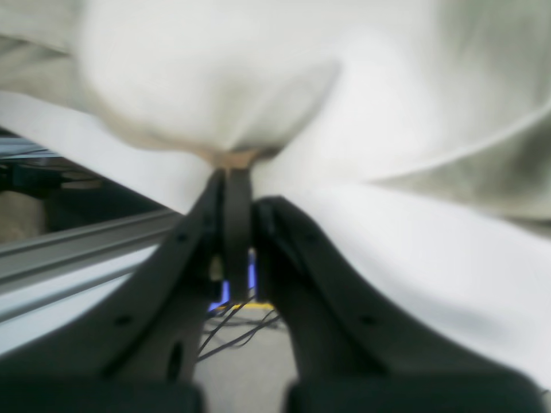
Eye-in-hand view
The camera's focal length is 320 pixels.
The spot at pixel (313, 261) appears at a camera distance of 7.7 centimeters.
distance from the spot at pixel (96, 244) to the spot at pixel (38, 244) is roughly 4.1 centimeters
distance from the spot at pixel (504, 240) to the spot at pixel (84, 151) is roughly 25.7 centimeters
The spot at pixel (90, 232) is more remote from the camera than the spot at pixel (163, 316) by 20.0 centimeters.
